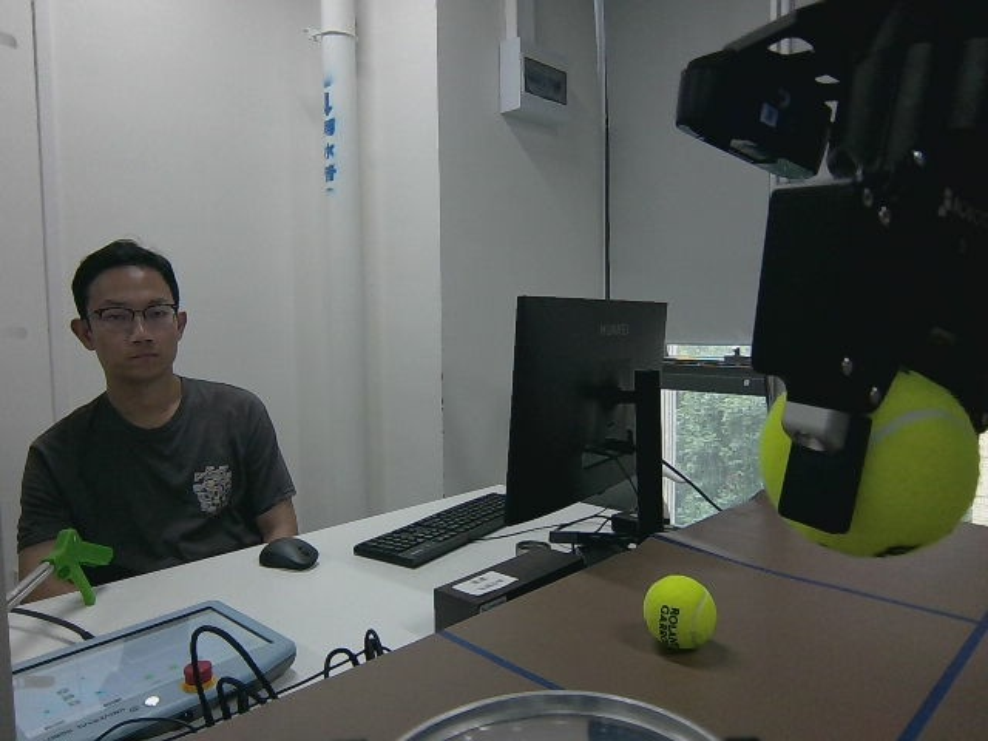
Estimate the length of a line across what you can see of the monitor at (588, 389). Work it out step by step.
Actual size: about 31.7 cm
Endpoints: (584, 499), (593, 300)
Apparent size = sqrt((593 - 584)^2 + (499 - 300)^2) = 199 px
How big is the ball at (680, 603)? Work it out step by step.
Actual size: about 6.8 cm
Endpoints: (680, 575), (680, 649)
Apparent size = 649 - 575 = 74 px
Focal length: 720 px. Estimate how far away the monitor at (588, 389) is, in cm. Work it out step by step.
Distance = focal length * actual size / apparent size = 720 * 31.7 / 199 = 114.7 cm
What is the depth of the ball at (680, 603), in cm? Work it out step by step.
Distance = focal length * actual size / apparent size = 720 * 6.8 / 74 = 66.2 cm
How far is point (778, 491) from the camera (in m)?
0.25
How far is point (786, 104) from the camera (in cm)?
29.5
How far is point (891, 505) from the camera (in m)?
0.22
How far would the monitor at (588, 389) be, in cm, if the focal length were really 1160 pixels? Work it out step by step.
Distance = focal length * actual size / apparent size = 1160 * 31.7 / 199 = 184.8 cm
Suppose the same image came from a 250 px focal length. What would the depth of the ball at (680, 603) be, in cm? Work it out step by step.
Distance = focal length * actual size / apparent size = 250 * 6.8 / 74 = 23.0 cm
